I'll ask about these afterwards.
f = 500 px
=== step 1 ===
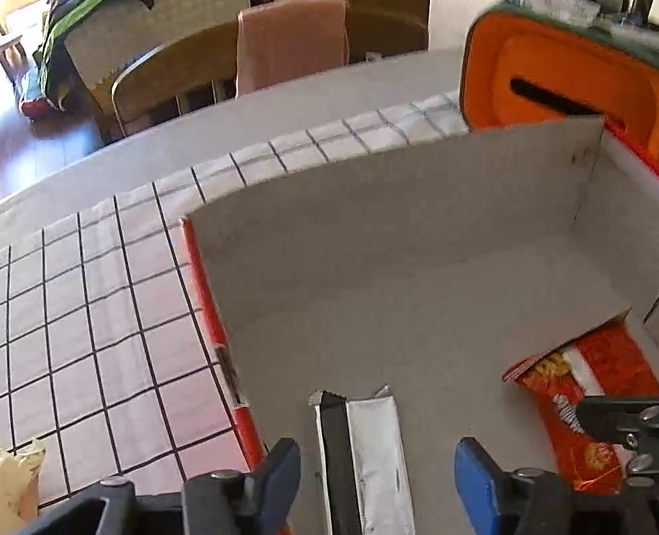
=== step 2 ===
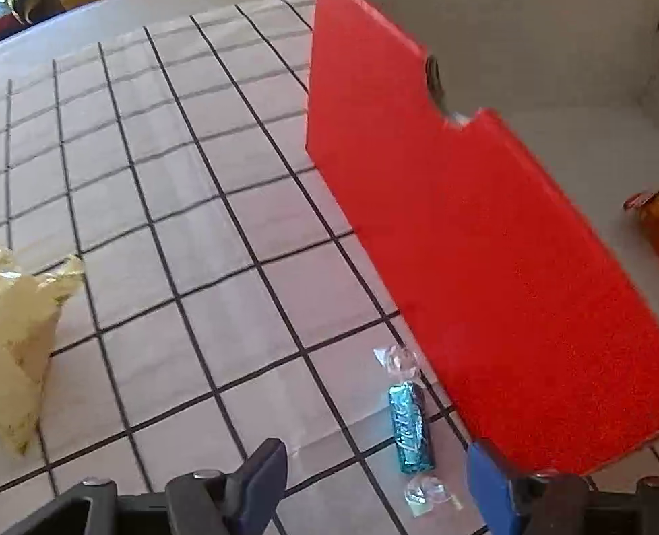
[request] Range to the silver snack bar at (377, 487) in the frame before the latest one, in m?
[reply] approximately 0.229 m
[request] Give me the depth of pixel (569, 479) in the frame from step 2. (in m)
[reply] approximately 0.086 m
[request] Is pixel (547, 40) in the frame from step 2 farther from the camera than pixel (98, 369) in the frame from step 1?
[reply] no
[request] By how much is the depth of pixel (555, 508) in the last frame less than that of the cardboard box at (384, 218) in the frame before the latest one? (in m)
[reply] 0.223 m
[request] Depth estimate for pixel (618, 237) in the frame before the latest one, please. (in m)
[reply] approximately 0.313 m
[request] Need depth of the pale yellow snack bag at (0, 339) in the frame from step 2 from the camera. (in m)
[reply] approximately 0.157 m
